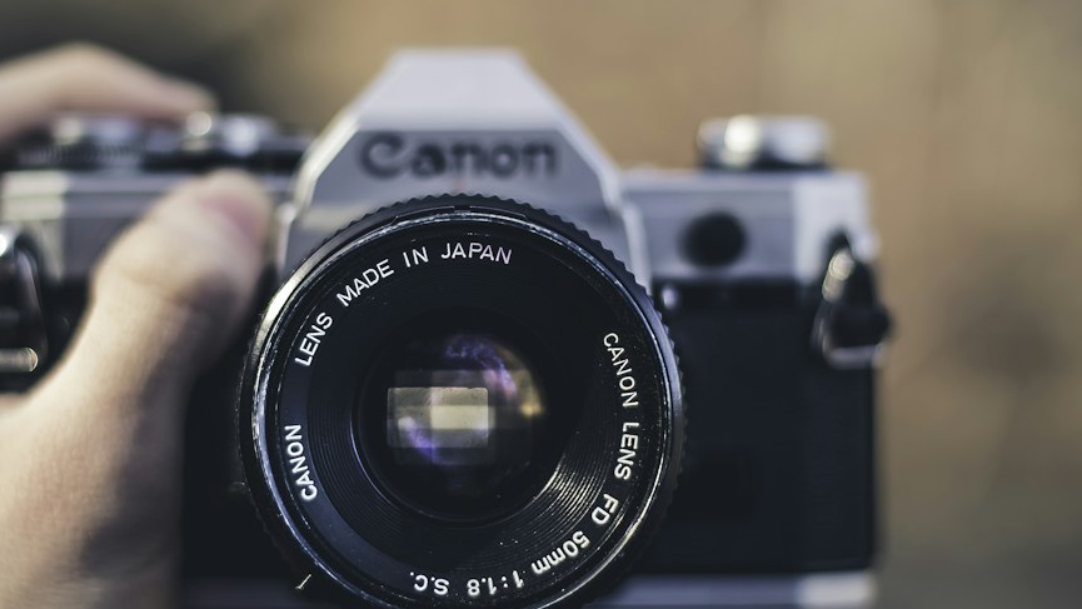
Input: Find which of the camera seen at (493,358) and the spot at pixel (31,104) lies farther from the camera.
Options: the camera seen at (493,358) | the spot at pixel (31,104)
Output: the spot at pixel (31,104)
Input: Find which of the spot at pixel (79,83) and the camera lens seen at (460,419) lies farther from the camera.
Options: the spot at pixel (79,83) | the camera lens seen at (460,419)
Output: the spot at pixel (79,83)
Input: Depth estimate for the spot at pixel (517,499), please.
Options: 41.8 inches | 9.4 inches | 4.5 inches | 19.9 inches
Output: 9.4 inches
Input: How far does the spot at pixel (517,499) sit from the camera lens seen at (460,419)?
Output: 0.6 inches
Input: How far off is the spot at pixel (593,334) from whoever took this picture?
Options: 15.1 inches | 5.6 inches | 24.7 inches | 9.2 inches
Output: 9.2 inches
Input: What's the distance between the camera seen at (493,358) and the spot at pixel (79,83)?
Options: 8.4 inches | 5.1 inches
Output: 5.1 inches
Input: Distance from the spot at pixel (31,104) to the spot at pixel (593,334)?
Options: 5.6 inches | 9.1 inches
Output: 5.6 inches
